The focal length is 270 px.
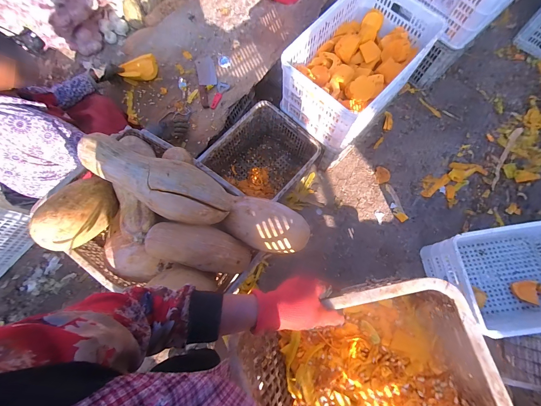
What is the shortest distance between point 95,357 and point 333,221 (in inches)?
46.92

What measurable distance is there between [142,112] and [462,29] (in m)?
1.434

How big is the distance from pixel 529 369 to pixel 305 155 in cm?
117.4

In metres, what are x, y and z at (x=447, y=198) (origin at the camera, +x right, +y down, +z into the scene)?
(0.842, -0.022, 1.283)

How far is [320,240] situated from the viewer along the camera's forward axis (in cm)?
129.4

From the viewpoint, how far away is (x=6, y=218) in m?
1.142

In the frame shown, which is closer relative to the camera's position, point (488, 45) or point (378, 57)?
point (378, 57)

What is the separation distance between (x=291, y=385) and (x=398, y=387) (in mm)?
218

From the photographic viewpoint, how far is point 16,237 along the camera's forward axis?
1.230m

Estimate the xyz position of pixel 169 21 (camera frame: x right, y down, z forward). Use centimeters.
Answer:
(-52.7, -94.4, 140.9)

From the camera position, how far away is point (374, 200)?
132.1cm

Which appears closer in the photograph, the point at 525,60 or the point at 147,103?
the point at 147,103

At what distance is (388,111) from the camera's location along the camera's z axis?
144.7cm

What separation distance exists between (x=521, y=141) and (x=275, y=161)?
48.34 inches

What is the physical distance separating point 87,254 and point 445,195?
145.3 cm

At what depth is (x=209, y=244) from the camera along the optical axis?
25.18 inches

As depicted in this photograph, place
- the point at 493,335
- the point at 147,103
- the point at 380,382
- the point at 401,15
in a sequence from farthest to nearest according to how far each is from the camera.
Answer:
the point at 147,103 → the point at 401,15 → the point at 493,335 → the point at 380,382

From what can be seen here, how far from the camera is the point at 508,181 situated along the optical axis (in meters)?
1.292

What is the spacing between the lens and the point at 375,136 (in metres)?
1.426

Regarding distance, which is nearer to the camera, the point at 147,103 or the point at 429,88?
the point at 147,103

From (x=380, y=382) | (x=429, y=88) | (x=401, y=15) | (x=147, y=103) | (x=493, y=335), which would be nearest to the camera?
(x=380, y=382)

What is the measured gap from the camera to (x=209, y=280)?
685 millimetres

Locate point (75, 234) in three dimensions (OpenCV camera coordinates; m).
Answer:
(-0.437, 0.071, 0.604)
